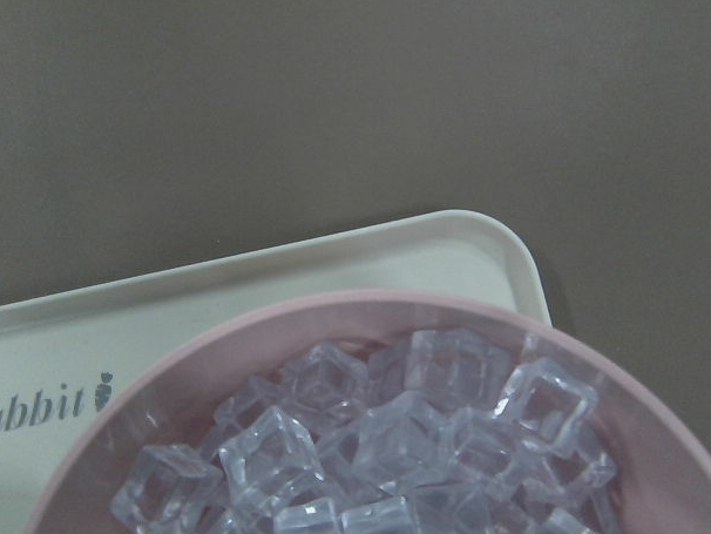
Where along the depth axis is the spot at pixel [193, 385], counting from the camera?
0.17 meters.

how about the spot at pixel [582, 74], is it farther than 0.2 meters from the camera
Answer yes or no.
Yes.

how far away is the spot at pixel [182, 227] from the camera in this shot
0.25 meters.

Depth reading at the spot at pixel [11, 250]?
0.26 meters.

